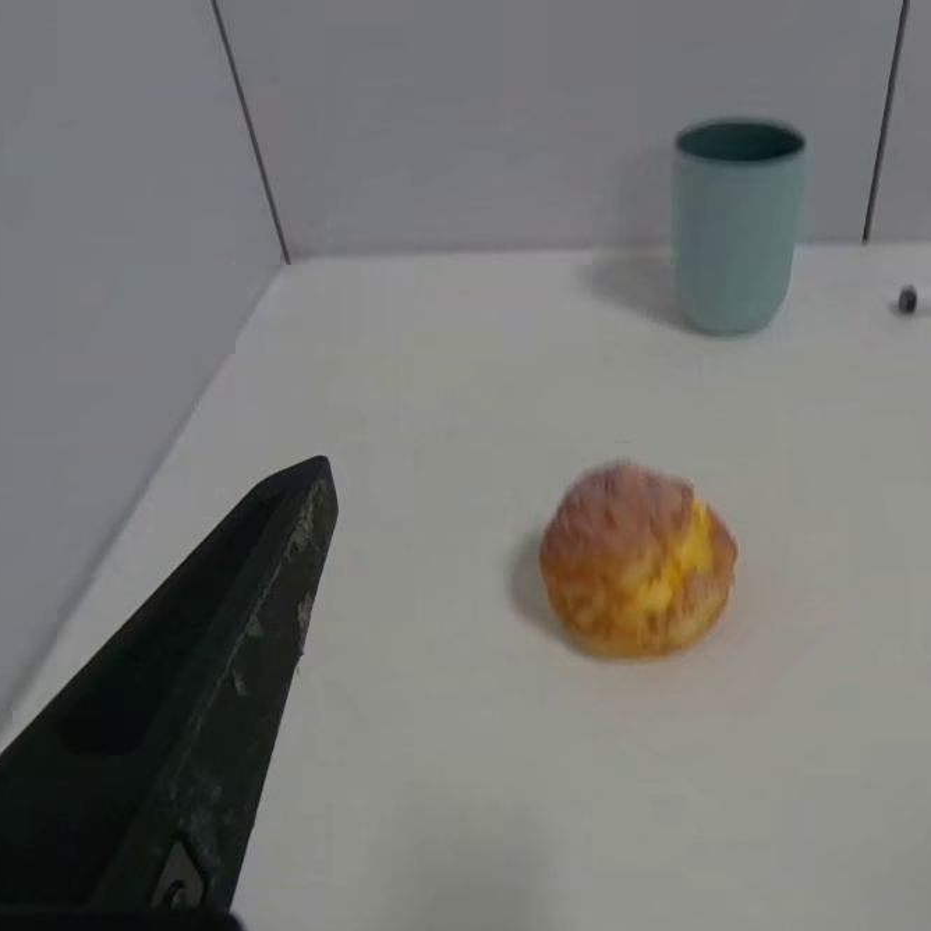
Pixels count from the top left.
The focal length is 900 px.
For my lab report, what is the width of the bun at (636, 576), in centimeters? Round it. Maybe 8 cm.
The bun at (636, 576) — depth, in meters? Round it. Roughly 0.33 m from the viewpoint.
